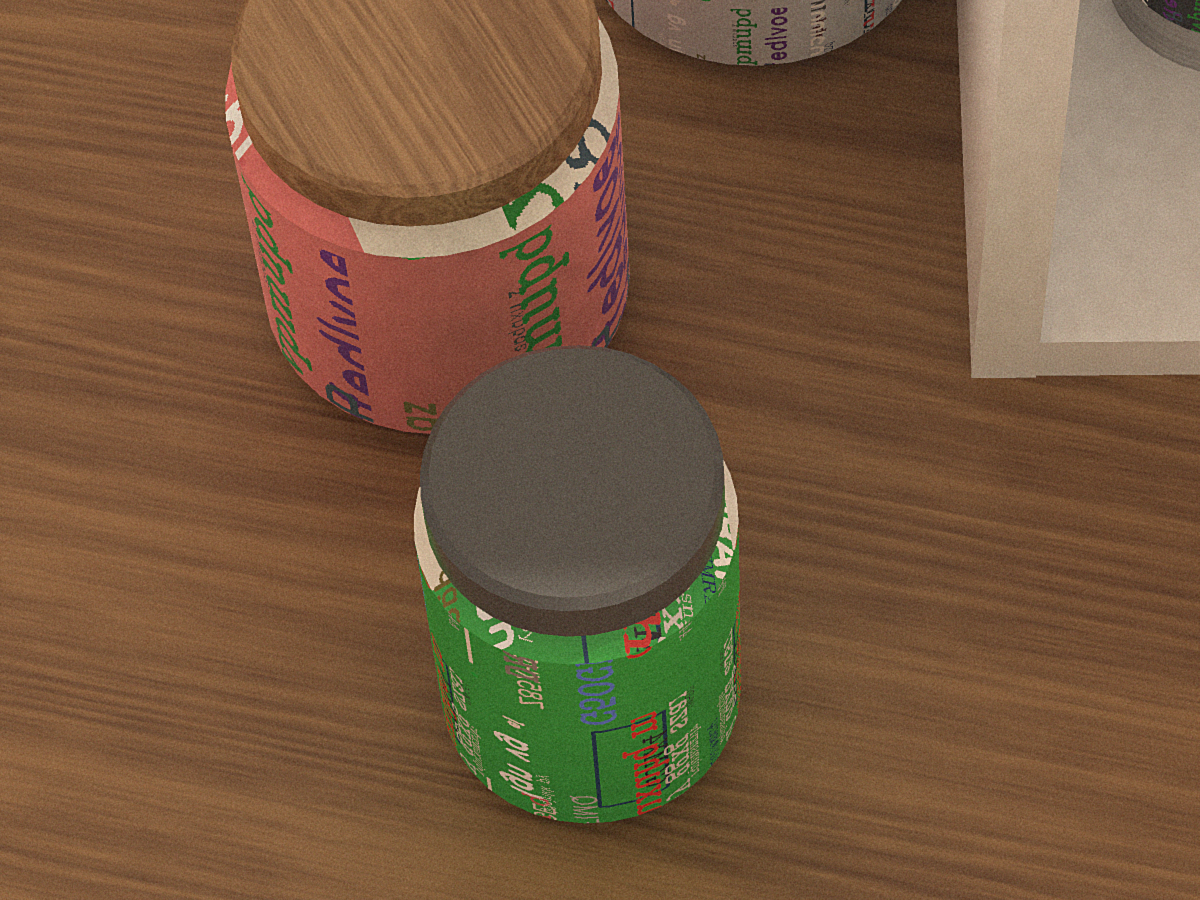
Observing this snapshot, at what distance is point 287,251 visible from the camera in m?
0.847

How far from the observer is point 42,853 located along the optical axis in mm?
851

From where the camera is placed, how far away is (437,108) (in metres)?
0.822

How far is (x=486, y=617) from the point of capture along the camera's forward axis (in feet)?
2.552

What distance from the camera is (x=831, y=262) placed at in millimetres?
919

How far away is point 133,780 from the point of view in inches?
33.80

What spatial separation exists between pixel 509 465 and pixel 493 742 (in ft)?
0.247

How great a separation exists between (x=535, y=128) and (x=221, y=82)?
0.515 ft

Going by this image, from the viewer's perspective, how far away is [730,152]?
36.84 inches

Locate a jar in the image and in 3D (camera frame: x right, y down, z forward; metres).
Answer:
(428, 189), at (-0.036, -0.055, 0.813)

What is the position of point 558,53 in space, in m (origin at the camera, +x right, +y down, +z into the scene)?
(-0.009, -0.085, 0.828)

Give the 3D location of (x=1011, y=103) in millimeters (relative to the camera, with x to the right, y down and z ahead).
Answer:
(86, -72, 805)

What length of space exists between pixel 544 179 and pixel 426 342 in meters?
0.053

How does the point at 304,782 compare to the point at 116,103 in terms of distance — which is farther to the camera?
the point at 116,103

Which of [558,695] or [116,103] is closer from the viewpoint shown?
[558,695]

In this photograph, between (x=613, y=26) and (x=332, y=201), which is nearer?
(x=332, y=201)

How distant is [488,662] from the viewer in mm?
787

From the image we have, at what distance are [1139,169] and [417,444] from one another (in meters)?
0.182
